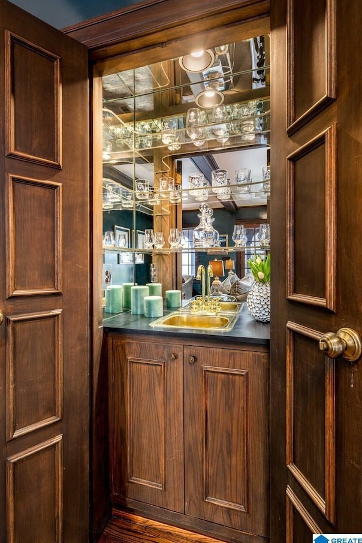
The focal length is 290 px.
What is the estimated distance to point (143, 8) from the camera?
1158 mm

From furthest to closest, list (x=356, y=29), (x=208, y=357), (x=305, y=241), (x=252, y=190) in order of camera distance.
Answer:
(x=252, y=190), (x=208, y=357), (x=305, y=241), (x=356, y=29)

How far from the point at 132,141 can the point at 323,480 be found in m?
2.26

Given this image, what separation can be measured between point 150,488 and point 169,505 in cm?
12

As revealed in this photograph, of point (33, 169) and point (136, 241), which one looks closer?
point (33, 169)

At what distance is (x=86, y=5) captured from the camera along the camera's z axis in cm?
128

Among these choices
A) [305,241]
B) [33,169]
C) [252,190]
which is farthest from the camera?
[252,190]

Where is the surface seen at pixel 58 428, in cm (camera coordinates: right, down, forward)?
(-51, 65, 119)

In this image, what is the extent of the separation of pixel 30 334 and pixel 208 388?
0.83m

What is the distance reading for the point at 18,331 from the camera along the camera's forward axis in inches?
41.6

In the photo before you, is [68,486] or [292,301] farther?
[68,486]

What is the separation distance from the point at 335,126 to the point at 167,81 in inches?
79.9

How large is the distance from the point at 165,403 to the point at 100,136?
137 cm

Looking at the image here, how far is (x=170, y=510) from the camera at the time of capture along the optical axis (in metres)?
1.47

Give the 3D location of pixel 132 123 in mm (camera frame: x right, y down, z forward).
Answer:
(-388, -1179, 2264)

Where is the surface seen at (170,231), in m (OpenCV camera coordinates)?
(-0.08, -0.31, 2.17)

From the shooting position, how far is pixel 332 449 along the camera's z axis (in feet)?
2.34

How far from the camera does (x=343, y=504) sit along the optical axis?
68 centimetres

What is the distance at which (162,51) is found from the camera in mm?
1265

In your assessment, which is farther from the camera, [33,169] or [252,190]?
[252,190]

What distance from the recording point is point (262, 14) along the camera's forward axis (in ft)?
3.57

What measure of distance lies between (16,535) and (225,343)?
106cm

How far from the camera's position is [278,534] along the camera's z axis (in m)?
1.02
